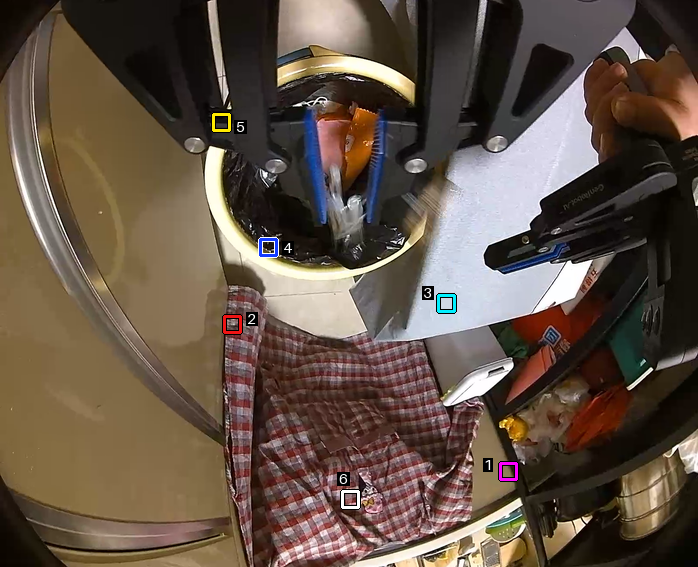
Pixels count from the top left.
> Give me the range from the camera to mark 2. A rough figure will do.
0.53 meters.
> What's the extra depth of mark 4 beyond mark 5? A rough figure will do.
0.27 meters.
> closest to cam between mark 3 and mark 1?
Mark 3.
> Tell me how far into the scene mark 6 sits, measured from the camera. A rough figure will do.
0.52 meters.
